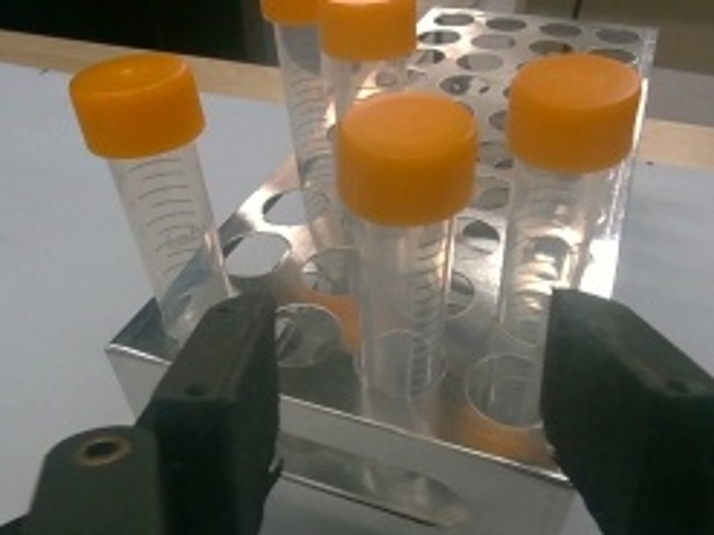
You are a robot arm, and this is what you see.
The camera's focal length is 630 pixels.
Measured side to side, is the orange screw cap at pixel (134, 96) larger than 4 cm? True or false?
Answer:
False
Checking: how far is the orange screw cap at pixel (134, 96) from my camera right now, in cm?
Answer:
I'd say 10.1 cm.
Roughly how far is the orange screw cap at pixel (134, 96) from the orange-capped tube at pixel (406, 134) in the actual scene, in cm?
Answer:
Estimated: 4.6 cm.
